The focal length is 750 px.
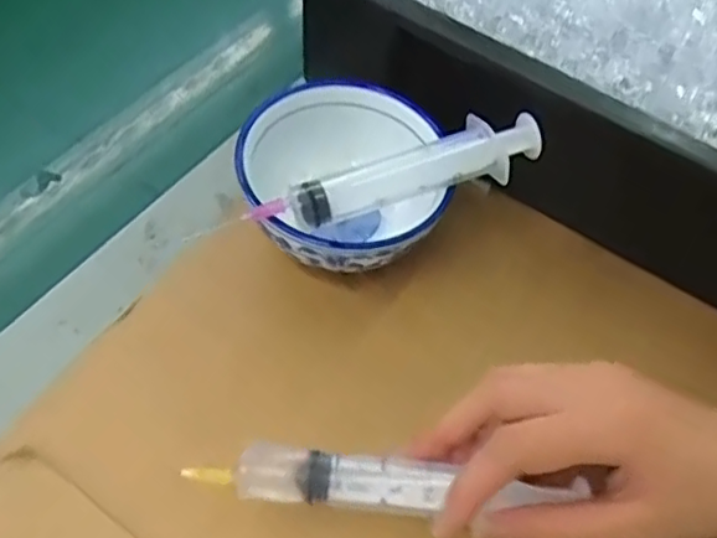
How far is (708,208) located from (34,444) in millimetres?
304

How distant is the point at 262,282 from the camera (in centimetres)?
36.0

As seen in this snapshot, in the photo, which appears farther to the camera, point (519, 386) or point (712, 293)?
point (712, 293)

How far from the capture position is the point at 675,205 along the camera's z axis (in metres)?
0.34

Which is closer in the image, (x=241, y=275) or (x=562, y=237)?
(x=241, y=275)

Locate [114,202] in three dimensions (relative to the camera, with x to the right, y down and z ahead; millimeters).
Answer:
(-126, -34, 388)

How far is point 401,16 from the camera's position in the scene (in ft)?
1.16

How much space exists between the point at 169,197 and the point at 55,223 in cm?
5.8

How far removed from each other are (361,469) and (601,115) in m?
0.18

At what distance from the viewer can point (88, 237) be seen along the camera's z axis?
375 millimetres

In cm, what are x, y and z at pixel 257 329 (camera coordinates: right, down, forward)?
(-4.8, 2.9, 35.8)

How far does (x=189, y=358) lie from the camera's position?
342 mm

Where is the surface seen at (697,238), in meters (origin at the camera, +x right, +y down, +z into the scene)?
(0.159, -0.014, 0.353)

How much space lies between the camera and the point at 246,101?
43.4cm

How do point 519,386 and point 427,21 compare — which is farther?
point 427,21

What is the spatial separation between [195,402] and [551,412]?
0.16m

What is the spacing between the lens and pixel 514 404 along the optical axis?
29.0cm

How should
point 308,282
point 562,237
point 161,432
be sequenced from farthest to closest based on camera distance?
point 562,237, point 308,282, point 161,432

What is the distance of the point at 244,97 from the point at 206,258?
125 millimetres

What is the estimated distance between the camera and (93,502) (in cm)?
29.5

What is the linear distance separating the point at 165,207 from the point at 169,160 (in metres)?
0.03

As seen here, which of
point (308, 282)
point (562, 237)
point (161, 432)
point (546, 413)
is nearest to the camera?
point (546, 413)

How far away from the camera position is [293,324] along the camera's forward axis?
364mm
